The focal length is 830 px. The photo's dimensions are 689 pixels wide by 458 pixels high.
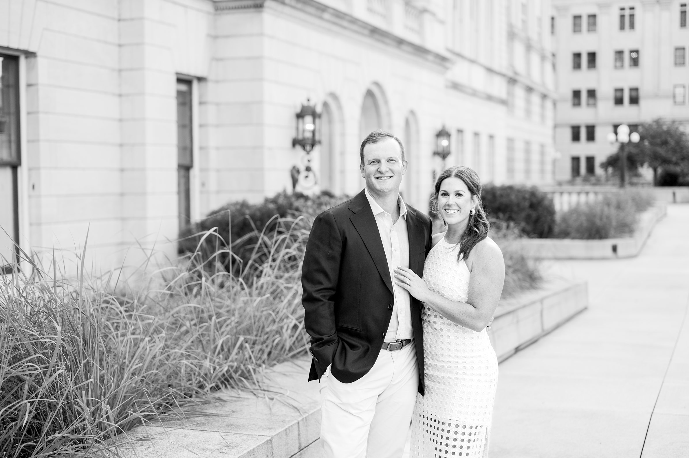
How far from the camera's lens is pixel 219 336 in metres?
5.85

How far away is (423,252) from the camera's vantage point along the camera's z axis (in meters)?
4.11

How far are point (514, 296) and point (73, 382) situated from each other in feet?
20.7

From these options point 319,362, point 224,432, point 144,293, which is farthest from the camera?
point 144,293

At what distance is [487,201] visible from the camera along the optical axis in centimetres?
1877

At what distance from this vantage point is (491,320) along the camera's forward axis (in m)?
3.96

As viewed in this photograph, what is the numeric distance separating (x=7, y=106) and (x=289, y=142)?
17.2 ft

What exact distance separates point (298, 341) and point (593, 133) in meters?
74.4

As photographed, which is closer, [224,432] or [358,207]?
[358,207]

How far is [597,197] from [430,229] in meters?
18.7

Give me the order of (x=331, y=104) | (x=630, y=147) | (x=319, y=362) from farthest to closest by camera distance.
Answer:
1. (x=630, y=147)
2. (x=331, y=104)
3. (x=319, y=362)

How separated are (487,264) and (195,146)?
1037 centimetres

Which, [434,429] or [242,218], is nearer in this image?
[434,429]

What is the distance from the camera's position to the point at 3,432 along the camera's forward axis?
399cm

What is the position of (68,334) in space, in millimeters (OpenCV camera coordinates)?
(-1510, 575, 4535)

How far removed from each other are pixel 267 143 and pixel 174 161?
1759 mm

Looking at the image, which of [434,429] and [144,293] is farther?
[144,293]

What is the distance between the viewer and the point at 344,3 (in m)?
16.5

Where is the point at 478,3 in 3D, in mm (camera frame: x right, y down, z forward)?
(4881, -8209, 30192)

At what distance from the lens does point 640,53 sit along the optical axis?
74258 mm

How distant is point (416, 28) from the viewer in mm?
20518

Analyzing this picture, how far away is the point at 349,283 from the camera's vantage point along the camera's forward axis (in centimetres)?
385

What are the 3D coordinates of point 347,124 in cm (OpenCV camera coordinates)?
(7, -213, 1688)
